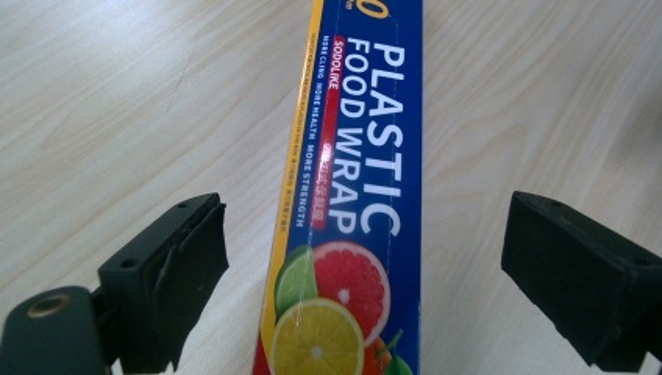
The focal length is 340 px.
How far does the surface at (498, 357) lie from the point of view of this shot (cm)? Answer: Roughly 15.8 centimetres.
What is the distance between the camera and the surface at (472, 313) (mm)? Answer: The surface at (472, 313) sits about 164 millimetres away.
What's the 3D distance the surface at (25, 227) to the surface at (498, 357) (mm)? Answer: 232 millimetres or so.
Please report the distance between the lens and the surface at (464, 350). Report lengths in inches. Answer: 6.2 inches, roughly.
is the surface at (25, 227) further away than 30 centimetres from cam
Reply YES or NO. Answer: NO
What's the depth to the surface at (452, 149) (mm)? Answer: Close to 195 millimetres.
